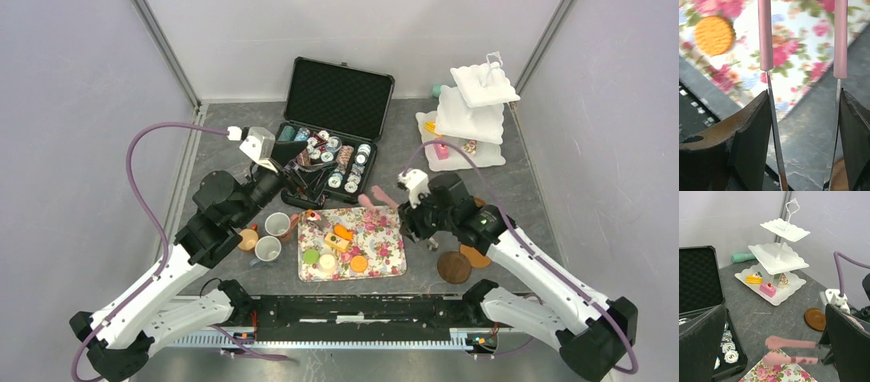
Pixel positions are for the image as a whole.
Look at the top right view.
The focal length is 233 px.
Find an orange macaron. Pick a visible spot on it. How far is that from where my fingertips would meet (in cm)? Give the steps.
Where the fingertips would meet: at (805, 95), depth: about 15.0 cm
Orange macaron: at (714, 35), depth: about 27.5 cm
Ahead = object depth - fingertip depth = 27.5 - 15.0 = 12.5 cm
Right of the fingertips: about -11.0 cm
Down from the fingertips: about -5.7 cm
Straight-line distance = sqrt(ahead^2 + right^2 + down^2) = sqrt(12.5^2 + (-11.0)^2 + (-5.7)^2) = 17.6 cm
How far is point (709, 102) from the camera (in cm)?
30.2
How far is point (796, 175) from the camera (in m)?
0.301
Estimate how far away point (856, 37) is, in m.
0.273
